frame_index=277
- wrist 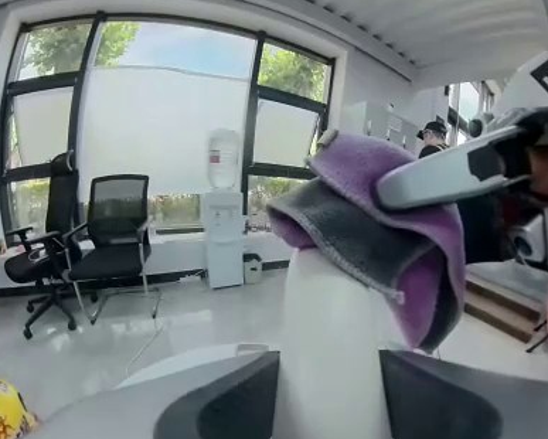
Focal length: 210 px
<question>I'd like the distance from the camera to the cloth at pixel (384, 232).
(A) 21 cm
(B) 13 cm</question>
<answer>(B) 13 cm</answer>
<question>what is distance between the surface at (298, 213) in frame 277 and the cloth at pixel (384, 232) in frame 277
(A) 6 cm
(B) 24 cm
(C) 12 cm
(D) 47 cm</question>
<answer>(A) 6 cm</answer>
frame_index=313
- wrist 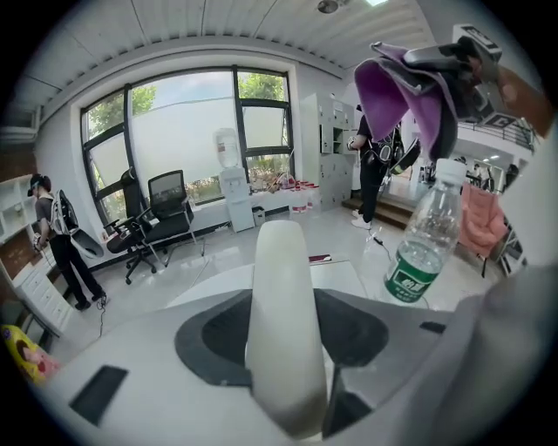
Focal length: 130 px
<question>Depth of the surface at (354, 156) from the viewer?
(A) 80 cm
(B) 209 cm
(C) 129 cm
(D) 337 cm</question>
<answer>(B) 209 cm</answer>
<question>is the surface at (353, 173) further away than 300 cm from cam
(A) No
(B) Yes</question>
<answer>(A) No</answer>
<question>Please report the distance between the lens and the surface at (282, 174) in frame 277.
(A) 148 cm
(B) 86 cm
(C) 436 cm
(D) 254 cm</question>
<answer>(D) 254 cm</answer>
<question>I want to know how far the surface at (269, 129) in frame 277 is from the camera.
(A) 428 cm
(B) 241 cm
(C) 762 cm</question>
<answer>(B) 241 cm</answer>
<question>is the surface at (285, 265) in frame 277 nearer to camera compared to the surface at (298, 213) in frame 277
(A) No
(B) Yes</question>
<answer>(A) No</answer>
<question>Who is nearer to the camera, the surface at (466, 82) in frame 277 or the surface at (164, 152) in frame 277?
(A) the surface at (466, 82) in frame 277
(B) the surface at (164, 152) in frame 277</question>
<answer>(B) the surface at (164, 152) in frame 277</answer>
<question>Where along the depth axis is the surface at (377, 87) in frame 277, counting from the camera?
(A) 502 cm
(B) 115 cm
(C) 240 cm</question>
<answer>(C) 240 cm</answer>
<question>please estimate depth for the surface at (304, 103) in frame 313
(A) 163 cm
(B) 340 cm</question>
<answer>(A) 163 cm</answer>
